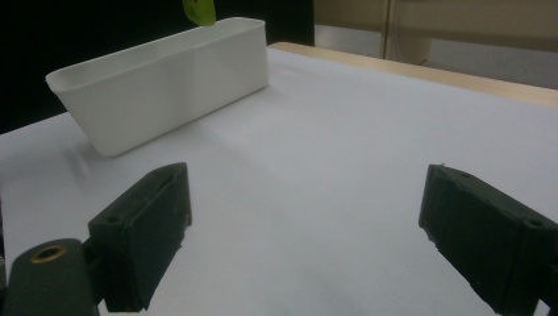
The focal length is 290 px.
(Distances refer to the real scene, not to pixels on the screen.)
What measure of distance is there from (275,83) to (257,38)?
0.265ft

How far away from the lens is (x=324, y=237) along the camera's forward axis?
0.22m

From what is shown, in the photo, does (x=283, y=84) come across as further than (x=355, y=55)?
No

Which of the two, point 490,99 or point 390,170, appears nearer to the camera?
point 390,170

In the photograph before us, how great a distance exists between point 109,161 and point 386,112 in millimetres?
344

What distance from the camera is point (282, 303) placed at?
187 mm

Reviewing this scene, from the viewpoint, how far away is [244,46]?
1.289ft

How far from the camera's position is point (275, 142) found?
33.2 centimetres

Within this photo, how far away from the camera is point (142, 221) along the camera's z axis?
0.07 metres

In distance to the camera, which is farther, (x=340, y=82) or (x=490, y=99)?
(x=340, y=82)

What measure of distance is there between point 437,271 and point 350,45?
2.51 m

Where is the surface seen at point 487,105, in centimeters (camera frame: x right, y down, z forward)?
(24.9, -6.2, 33.7)

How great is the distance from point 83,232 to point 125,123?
0.13 m

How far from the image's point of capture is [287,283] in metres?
0.20

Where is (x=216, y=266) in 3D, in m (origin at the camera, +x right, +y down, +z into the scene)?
(-0.047, 0.082, 0.214)

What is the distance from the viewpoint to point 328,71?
474mm

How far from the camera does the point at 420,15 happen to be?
1538mm

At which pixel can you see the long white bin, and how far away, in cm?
(165,79), 34.4 cm
